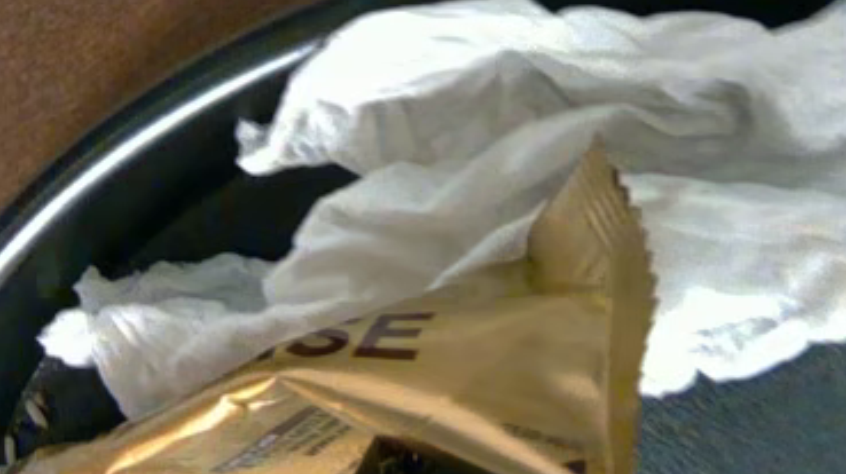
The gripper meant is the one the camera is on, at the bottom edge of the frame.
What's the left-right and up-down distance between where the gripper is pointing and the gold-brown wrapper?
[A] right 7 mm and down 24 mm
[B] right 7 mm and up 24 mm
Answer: B
